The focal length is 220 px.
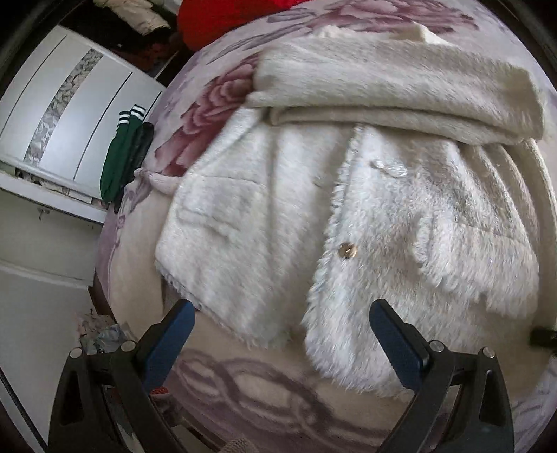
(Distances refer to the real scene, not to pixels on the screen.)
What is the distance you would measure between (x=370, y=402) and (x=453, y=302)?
0.381ft

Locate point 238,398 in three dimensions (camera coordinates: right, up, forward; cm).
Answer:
(-5.0, -21.0, 19.8)

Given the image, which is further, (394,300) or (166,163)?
(166,163)

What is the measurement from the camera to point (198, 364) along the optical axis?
0.238 meters

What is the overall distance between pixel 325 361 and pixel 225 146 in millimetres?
295

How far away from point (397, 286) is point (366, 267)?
33mm

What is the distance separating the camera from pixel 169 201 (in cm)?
36.4

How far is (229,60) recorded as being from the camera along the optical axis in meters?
0.492

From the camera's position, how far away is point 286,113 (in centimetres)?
26.1

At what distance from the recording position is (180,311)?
0.090m

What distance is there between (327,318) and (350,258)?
0.056 meters

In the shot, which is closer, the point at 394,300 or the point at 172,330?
the point at 172,330

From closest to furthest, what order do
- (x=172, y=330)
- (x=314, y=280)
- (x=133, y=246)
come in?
(x=172, y=330)
(x=314, y=280)
(x=133, y=246)

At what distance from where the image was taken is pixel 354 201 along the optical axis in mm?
191

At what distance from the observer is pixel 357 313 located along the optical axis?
0.162 meters

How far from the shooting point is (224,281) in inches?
9.29

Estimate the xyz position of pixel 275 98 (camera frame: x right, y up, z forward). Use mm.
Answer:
(-4, 173, 252)

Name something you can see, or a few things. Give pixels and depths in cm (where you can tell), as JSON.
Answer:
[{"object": "red cloth", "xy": [223, 16]}, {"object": "white wardrobe", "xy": [57, 114]}, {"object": "sleeve", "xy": [401, 82], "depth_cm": 16.1}, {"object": "floral blanket", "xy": [265, 385], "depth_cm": 18.8}, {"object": "gold button", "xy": [347, 249], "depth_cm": 17.7}, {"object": "white fluffy coat", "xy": [265, 223], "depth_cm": 22.7}]
